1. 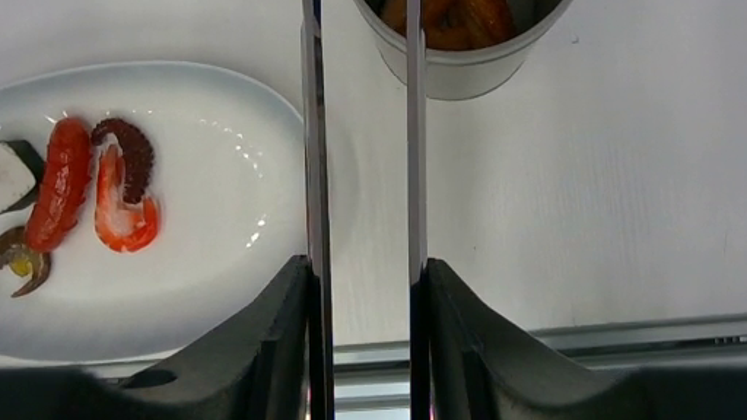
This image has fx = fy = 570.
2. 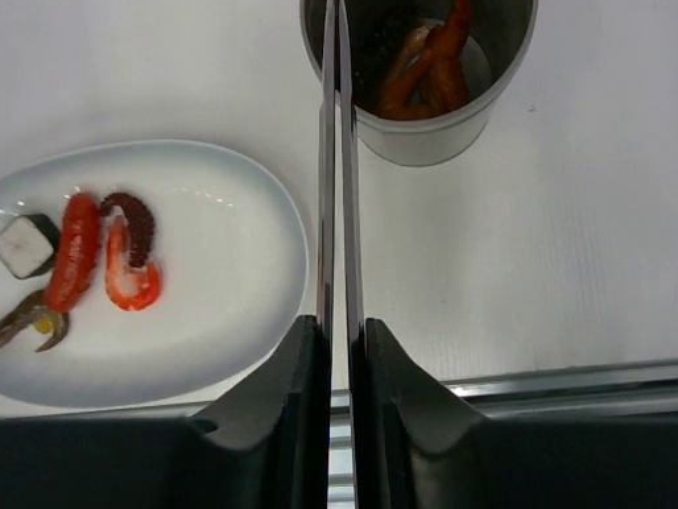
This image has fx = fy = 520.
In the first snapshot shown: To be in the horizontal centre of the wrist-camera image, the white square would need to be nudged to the right.
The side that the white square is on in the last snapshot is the left.
